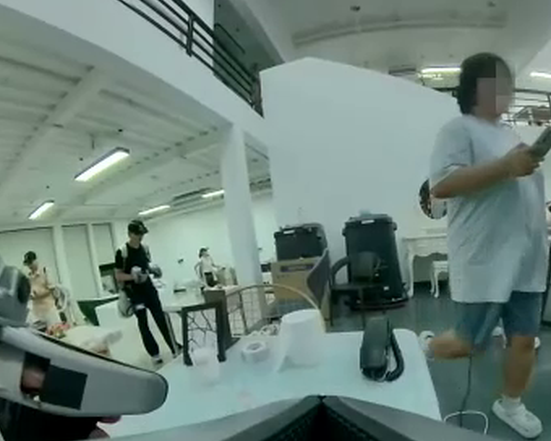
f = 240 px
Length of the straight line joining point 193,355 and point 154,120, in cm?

~315.9 cm

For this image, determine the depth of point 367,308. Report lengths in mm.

~2205 mm

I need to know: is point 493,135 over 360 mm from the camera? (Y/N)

Y

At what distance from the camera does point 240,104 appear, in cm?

~317.2 cm

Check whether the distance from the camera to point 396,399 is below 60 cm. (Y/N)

Y

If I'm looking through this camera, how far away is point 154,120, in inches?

~115.3 in

